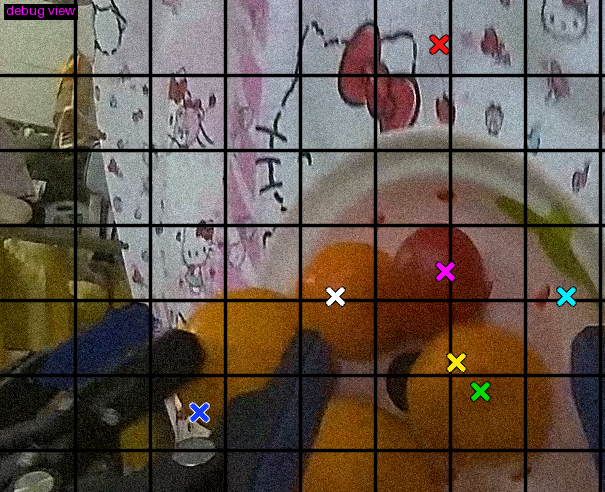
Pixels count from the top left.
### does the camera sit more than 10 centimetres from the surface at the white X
yes

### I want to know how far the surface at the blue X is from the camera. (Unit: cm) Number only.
21.6

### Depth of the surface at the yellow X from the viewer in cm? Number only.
15.7

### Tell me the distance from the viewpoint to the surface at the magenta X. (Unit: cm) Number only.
17.6

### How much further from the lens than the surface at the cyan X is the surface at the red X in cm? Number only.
4.6

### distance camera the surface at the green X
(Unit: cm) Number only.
15.2

